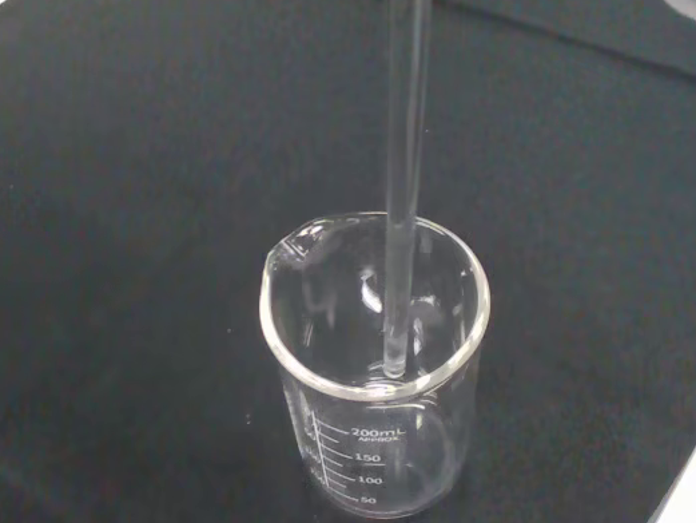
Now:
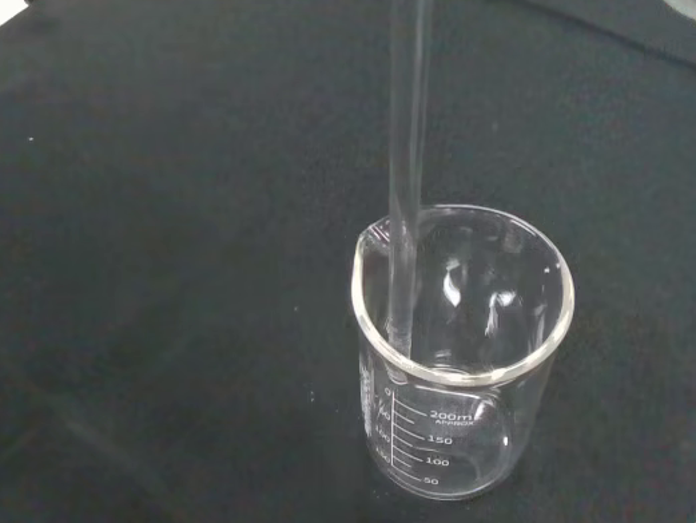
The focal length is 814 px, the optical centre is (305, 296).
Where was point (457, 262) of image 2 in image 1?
[372, 271]
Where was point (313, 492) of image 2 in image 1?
[250, 521]
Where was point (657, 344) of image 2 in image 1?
[599, 341]
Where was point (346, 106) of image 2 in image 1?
[278, 120]
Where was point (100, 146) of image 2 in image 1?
[27, 176]
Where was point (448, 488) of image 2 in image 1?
[387, 507]
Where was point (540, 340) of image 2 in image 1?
[463, 341]
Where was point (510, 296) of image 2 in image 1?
[429, 300]
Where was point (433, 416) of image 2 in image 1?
[355, 434]
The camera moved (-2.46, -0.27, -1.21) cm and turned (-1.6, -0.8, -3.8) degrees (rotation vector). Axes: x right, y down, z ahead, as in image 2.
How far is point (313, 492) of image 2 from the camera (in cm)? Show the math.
Same point in image 1: (250, 521)
Lens distortion: small
Corrected for the turn = (250, 521) rotated by (1.6, 0.8, 3.8) degrees = (248, 493)
Parallax in x = 248 - 313 = -65 px
Pixels from centre = 248 - 305 = -57 px
Depth = (focal length × move right - pixels from centre × move ahead) / parallax = (814 × (-2.46) - (-57) × (-1.21)) / (-65) = (-2002.44 - 68.97) / (-65) = -2071.41 / (-65) = 31.9 cm
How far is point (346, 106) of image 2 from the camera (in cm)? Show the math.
Same point in image 1: (278, 120)
Lens distortion: small
Corrected for the turn = (278, 120) rotated by (1.6, 0.8, 3.8) degrees = (302, 95)
Parallax in x = 302 - 346 = -44 px
Pixels from centre = 302 - 305 = -3 px
Depth = (focal length × move right - pixels from centre × move ahead) / parallax = (814 × (-2.46) - (-3) × (-1.21)) / (-44) = (-2002.44 - 3.63) / (-44) = -2006.07 / (-44) = 45.6 cm
